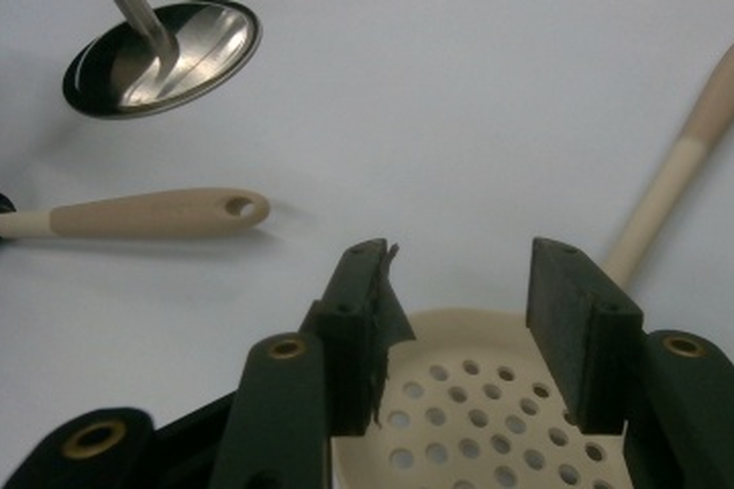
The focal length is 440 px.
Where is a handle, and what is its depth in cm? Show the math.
Pixel: (192, 212)
Edges: (126, 198), (130, 237)
Size in pixels = √((130 - 126)² + (237 - 198)²) = 39 px
True size ≈ 1.9 cm
Depth = focal length × true size / size in pixels = 440 × 1.9 / 39 = 21.4 cm
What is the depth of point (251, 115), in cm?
27.5
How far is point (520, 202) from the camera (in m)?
0.21
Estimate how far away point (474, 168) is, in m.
0.23
